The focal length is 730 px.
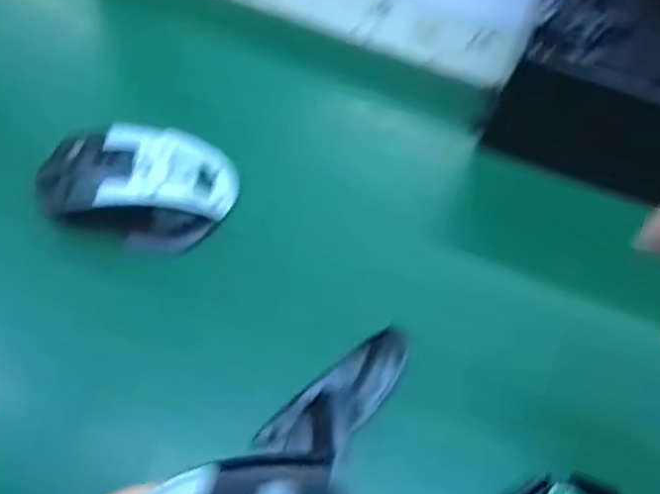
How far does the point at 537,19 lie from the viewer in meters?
0.515

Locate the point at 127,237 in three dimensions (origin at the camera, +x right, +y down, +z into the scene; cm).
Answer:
(-12.2, -0.5, 42.6)

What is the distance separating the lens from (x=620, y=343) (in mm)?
476

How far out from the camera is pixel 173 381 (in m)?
0.864

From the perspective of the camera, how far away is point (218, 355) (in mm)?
888

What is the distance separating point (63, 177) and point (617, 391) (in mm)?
368

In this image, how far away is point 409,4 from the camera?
0.533 meters

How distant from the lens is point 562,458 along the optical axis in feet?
1.563

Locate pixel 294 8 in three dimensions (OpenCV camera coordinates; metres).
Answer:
(-0.027, -0.166, 0.526)

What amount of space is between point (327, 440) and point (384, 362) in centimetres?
5.4

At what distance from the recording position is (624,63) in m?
0.499

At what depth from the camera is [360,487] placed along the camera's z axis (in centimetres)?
50.0

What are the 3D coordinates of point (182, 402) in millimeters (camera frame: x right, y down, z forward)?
(-184, 194, 878)

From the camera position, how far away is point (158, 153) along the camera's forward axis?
1.414 feet
